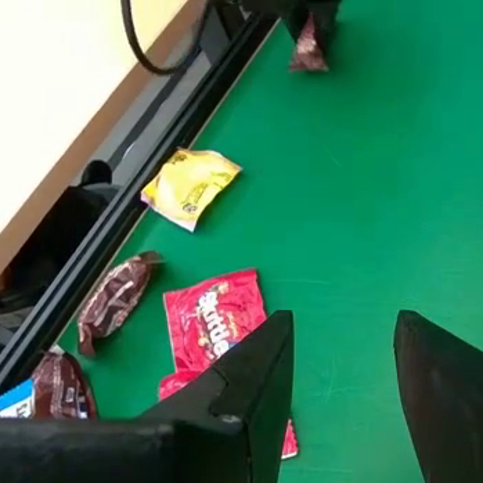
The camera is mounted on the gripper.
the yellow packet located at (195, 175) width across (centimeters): 7.1
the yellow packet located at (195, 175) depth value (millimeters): 385
